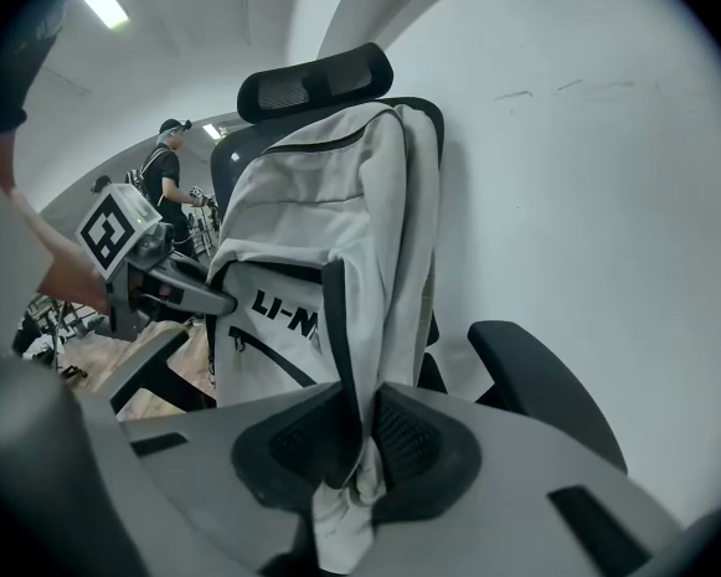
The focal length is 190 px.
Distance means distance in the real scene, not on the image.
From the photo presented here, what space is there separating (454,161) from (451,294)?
29.6 cm

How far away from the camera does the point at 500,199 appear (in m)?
0.27

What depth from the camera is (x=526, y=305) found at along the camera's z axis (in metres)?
0.24

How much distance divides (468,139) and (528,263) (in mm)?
279

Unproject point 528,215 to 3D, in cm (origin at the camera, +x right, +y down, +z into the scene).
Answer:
(28.0, -12.1, 23.6)

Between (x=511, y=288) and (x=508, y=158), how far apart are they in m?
0.23

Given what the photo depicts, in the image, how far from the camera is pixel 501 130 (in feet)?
0.73

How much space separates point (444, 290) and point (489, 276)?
0.09m

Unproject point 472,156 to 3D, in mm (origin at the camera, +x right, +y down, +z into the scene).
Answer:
(230, -271, 301)

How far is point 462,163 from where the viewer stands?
12.86 inches

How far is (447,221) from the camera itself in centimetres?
34.7

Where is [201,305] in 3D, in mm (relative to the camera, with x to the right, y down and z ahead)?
(-163, 19, 161)

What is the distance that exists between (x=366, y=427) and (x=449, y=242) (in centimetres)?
34.2

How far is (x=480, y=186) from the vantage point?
30.1 centimetres

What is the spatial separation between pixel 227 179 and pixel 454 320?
567mm

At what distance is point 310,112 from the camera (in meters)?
0.32

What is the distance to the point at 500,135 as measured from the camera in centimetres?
22.8

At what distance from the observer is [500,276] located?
0.28 metres
